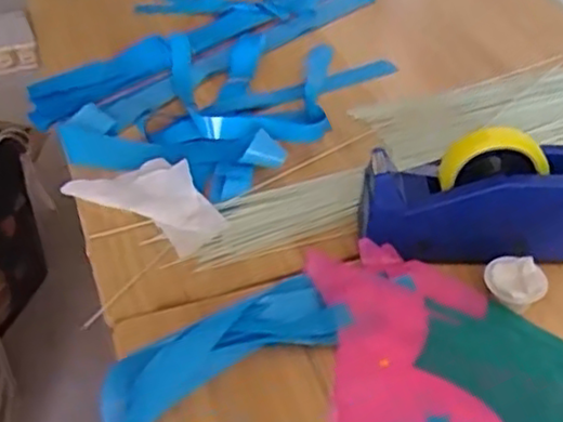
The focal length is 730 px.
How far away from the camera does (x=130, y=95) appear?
3.158 ft

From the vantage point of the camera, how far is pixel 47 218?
1.39 m

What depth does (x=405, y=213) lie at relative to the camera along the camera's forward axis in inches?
26.30

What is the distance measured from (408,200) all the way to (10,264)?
2.792ft

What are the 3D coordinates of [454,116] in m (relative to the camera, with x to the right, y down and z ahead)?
(0.215, -0.118, 0.903)

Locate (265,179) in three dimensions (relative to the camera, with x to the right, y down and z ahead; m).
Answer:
(-0.017, -0.035, 0.804)

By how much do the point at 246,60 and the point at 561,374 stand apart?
2.058ft

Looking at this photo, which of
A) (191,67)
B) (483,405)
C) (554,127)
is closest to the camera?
(483,405)

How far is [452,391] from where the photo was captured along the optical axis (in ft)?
1.90

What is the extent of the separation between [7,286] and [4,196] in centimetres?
16.3

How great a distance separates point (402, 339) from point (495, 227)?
0.465 feet

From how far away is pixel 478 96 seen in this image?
3.087ft

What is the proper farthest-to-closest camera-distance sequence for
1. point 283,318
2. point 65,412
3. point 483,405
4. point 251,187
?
point 65,412 > point 251,187 > point 283,318 > point 483,405

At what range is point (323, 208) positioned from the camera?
30.05 inches

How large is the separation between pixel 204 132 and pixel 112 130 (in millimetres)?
109

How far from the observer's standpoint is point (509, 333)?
61.9 cm

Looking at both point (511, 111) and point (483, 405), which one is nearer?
point (483, 405)

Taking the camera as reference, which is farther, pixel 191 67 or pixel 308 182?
pixel 191 67

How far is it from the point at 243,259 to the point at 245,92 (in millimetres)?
303

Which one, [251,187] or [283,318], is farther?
[251,187]

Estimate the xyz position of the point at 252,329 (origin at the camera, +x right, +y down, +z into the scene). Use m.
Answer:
(-0.024, 0.101, 0.621)

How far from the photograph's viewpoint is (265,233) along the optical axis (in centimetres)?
74.1

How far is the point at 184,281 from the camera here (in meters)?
0.69
